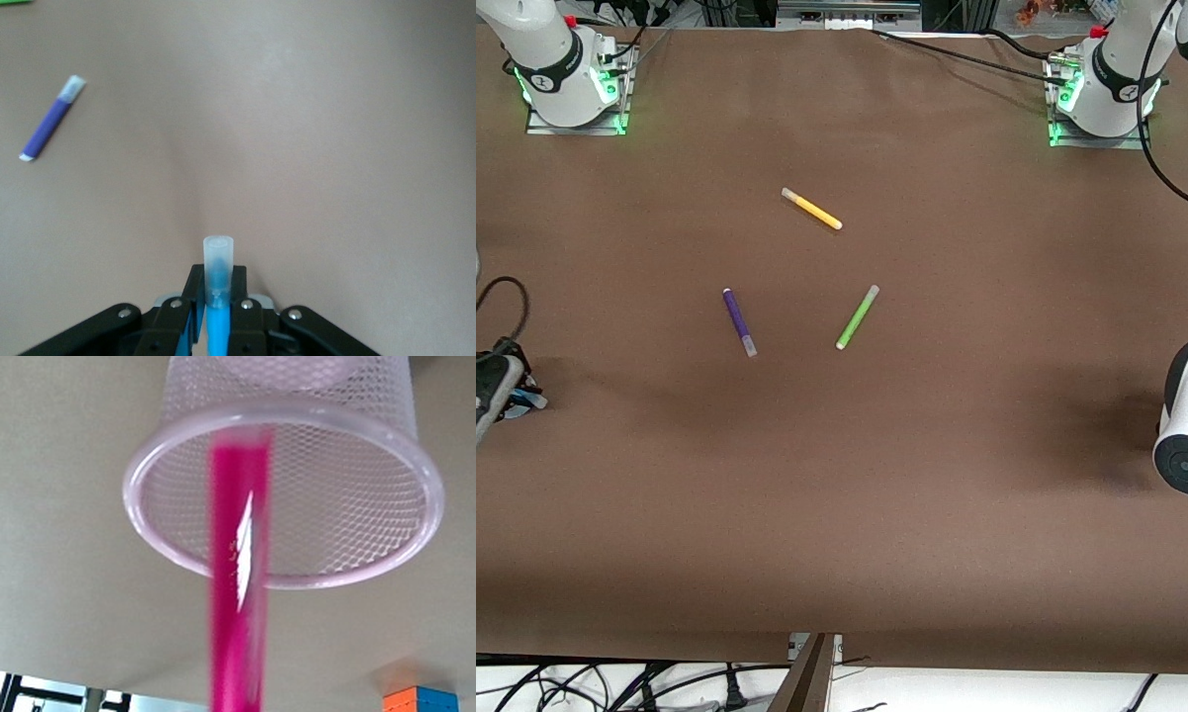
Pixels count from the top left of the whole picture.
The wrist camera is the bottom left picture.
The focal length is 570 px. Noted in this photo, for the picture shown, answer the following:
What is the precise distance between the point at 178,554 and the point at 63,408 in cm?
12.1

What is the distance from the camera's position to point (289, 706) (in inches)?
27.32

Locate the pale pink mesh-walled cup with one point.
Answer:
(284, 426)

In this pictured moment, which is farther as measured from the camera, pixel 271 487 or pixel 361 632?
pixel 361 632

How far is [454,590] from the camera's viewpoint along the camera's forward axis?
389 millimetres

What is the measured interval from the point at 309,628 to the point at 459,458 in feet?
0.776

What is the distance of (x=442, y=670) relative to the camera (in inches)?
21.28

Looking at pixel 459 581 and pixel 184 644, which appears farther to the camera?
pixel 184 644

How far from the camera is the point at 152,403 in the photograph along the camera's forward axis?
25.3cm

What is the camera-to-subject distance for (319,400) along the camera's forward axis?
113 mm

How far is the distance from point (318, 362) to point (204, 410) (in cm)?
3.0

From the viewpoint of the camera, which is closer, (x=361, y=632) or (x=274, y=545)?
(x=274, y=545)

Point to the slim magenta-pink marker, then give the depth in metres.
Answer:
(240,616), 0.130 metres

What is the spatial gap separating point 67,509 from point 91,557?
0.060 meters

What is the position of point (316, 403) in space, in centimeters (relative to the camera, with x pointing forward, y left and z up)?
(11.2, -1.6, 2.6)

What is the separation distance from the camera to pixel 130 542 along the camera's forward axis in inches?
14.35

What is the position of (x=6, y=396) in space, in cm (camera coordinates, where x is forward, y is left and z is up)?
(25.7, 10.4, 6.2)

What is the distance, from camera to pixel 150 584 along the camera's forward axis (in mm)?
417

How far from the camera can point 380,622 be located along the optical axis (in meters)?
0.447
